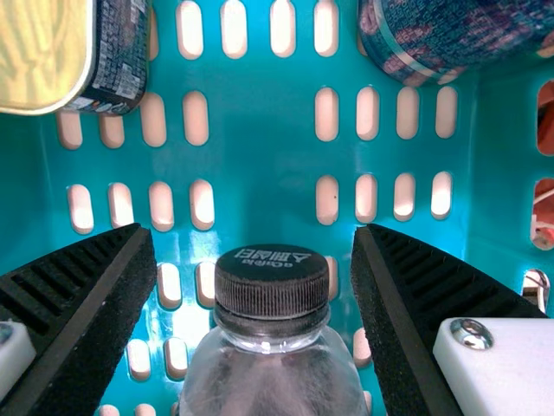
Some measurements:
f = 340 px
the depth at the surface at (464, 185)? 153 millimetres
Estimate the distance that separates the surface at (63, 397) and the surface at (338, 254). 116 millimetres
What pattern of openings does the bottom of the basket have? It has rows of elongated slots with rounded ends.
In three-dimensional space, how far apart are the surface at (144, 105) and the point @ (272, 295)? 95 millimetres
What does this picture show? A robot's black gripper fingers reach around a clear, black-capped bottle in a teal slotted basket, with a gold-topped tin and another dark printed container near the top.
How do the point @ (272, 295) and the surface at (63, 397) compare, which is closer to the camera? The surface at (63, 397)
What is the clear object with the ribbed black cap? A bottle
